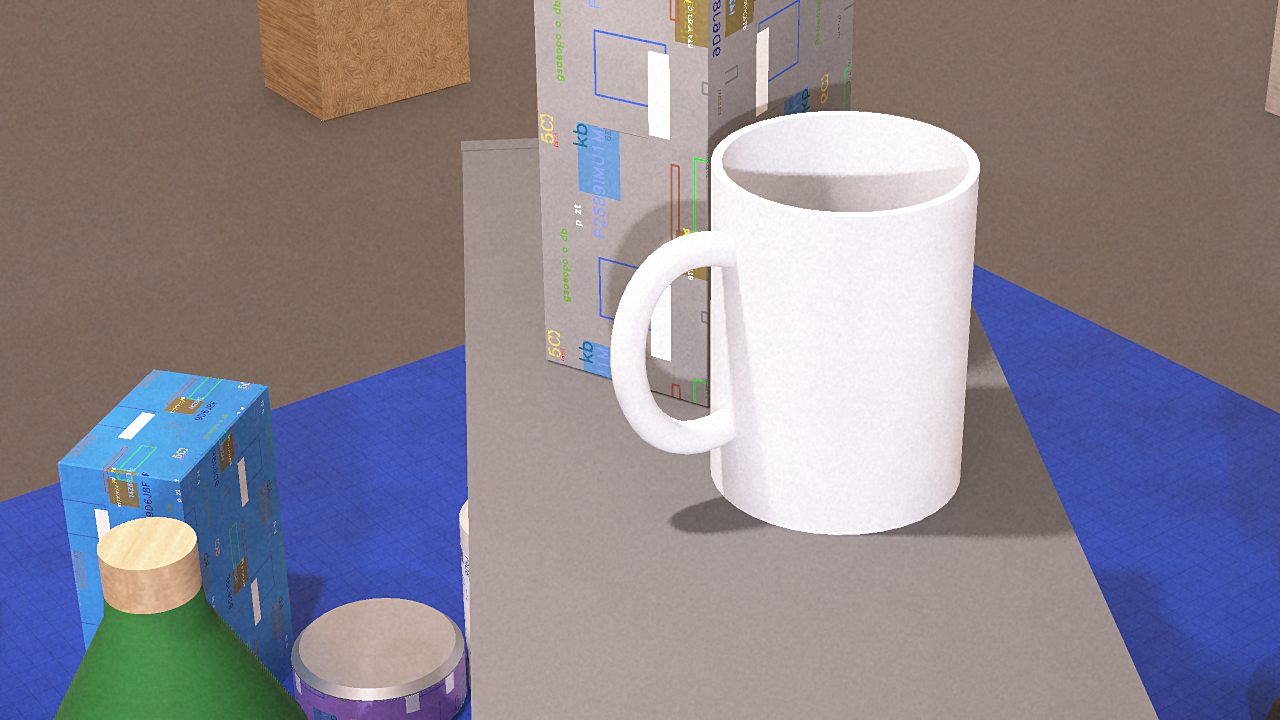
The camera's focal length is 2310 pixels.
* **the can at (380, 663) distance from pixel (319, 709) (centimeters):** 4
* **pixel (1028, 718) distance from the mug at (824, 321) (centimeters):** 12
* **pixel (1163, 609) distance from pixel (537, 71) (centimeters):** 62
* **pixel (50, 245) distance from pixel (46, 714) (centimeters):** 228
